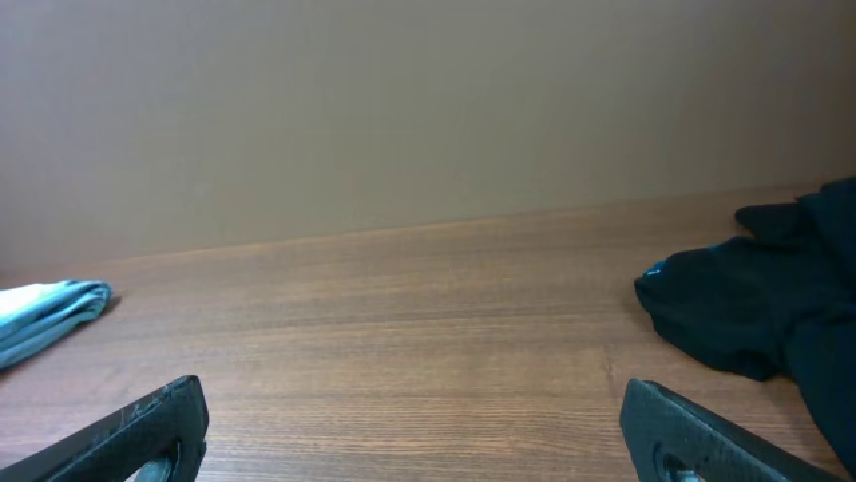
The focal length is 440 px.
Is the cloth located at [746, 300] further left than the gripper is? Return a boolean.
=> False
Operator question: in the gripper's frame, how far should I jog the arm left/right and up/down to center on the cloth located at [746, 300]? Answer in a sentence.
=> The gripper should go 25.4 cm to the right and 11.4 cm down.
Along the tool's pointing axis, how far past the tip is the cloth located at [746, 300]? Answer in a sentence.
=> Only counting the approach direction, the cloth located at [746, 300] is forward of the fingertip plane by 21.9 cm.
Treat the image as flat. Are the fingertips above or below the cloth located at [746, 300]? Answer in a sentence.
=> In the image, the fingertips are below the cloth located at [746, 300].
